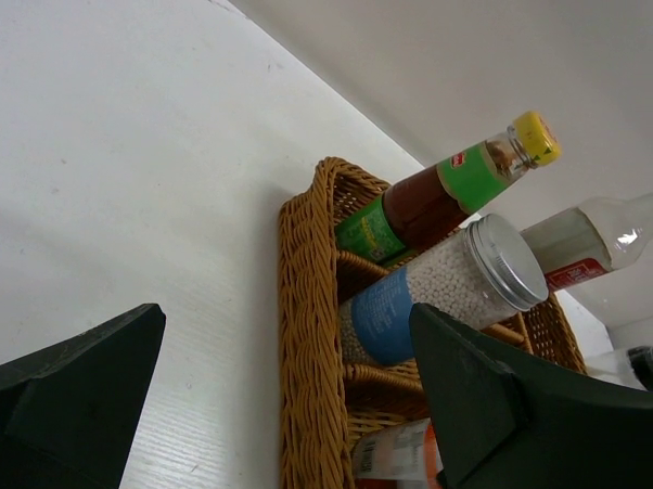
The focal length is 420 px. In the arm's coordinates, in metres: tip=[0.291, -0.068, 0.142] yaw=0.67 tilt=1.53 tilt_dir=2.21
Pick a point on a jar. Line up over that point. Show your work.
Jar: at (483, 277)
Going straight down, the gripper lands at: (143, 408)
Offset right in the image ≈ 0.117 m
Offset up in the image ≈ 0.054 m
Image right, in the arm's axes = (cos(yaw), sin(yaw)) = (cos(0.67), sin(0.67)) = (0.784, 0.621)
Image up, in the arm's axes = (-sin(yaw), cos(yaw)) = (-0.621, 0.784)
Move = offset right * image right + offset up * image up = 0.117 * (0.784, 0.621) + 0.054 * (-0.621, 0.784) = (0.058, 0.115) m
New position = tip + move = (0.291, -0.068) + (0.058, 0.115) = (0.349, 0.047) m
Length of the move = sqrt(0.058^2 + 0.115^2) = 0.129 m
Lined up before the move (within 0.02 m)? 0.129 >= 0.02, so no
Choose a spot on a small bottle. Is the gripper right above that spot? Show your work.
Small bottle: at (596, 237)
Going straight down, the gripper lands at: (143, 408)
Offset right in the image ≈ 0.275 m
Offset up in the image ≈ 0.144 m
Image right, in the arm's axes = (cos(yaw), sin(yaw)) = (cos(0.67), sin(0.67)) = (0.784, 0.621)
Image up, in the arm's axes = (-sin(yaw), cos(yaw)) = (-0.621, 0.784)
Move = offset right * image right + offset up * image up = 0.275 * (0.784, 0.621) + 0.144 * (-0.621, 0.784) = (0.126, 0.284) m
New position = tip + move = (0.291, -0.068) + (0.126, 0.284) = (0.417, 0.216) m
Length of the move = sqrt(0.126^2 + 0.284^2) = 0.311 m
Lined up (within 0.02 m)? 0.311 >= 0.02, so no
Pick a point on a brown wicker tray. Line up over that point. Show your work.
Brown wicker tray: at (335, 401)
Going straight down, the gripper lands at: (143, 408)
Offset right in the image ≈ 0.084 m
Offset up in the image ≈ 0.004 m
Image right, in the arm's axes = (cos(yaw), sin(yaw)) = (cos(0.67), sin(0.67)) = (0.784, 0.621)
Image up, in the arm's axes = (-sin(yaw), cos(yaw)) = (-0.621, 0.784)
Move = offset right * image right + offset up * image up = 0.084 * (0.784, 0.621) + 0.004 * (-0.621, 0.784) = (0.063, 0.055) m
New position = tip + move = (0.291, -0.068) + (0.063, 0.055) = (0.354, -0.013) m
Length of the move = sqrt(0.063^2 + 0.055^2) = 0.084 m
Lined up before the move (within 0.02 m)? 0.084 >= 0.02, so no
